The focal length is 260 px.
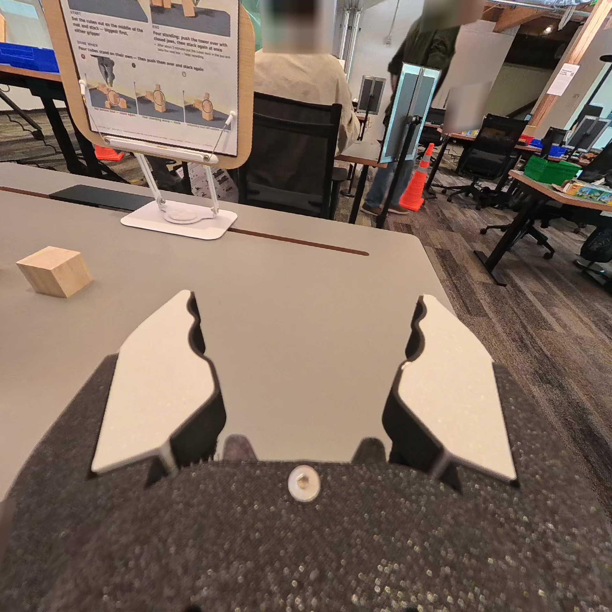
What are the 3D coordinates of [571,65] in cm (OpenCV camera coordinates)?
(446.2, -404.9, 431.8)

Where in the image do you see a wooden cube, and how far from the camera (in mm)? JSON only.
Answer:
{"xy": [54, 271], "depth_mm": 355}

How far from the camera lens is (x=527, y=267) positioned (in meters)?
2.405

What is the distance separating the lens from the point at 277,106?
1.062m

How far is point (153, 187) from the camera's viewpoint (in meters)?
0.600

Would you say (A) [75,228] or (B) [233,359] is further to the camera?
(A) [75,228]

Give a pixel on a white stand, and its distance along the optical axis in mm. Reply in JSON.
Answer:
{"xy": [178, 222], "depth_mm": 593}

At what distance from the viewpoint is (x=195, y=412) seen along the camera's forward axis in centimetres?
6.5

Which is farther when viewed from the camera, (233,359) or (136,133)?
(136,133)

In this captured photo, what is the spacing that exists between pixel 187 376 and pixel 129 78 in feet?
2.038

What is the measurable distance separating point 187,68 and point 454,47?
2.759m

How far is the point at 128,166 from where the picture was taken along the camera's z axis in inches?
122.25

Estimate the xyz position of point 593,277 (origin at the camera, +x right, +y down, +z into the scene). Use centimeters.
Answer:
(265.1, -26.1, 237.2)

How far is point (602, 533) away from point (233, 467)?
69mm

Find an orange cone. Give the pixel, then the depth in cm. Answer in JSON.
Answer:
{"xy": [415, 185], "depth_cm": 309.5}

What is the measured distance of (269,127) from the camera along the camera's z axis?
1114 mm

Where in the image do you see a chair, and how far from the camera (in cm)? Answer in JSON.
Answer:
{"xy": [291, 155], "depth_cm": 120.4}

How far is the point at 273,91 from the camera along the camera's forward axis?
1110 millimetres

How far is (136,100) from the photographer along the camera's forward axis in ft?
1.513

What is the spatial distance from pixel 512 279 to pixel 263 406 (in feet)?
8.675
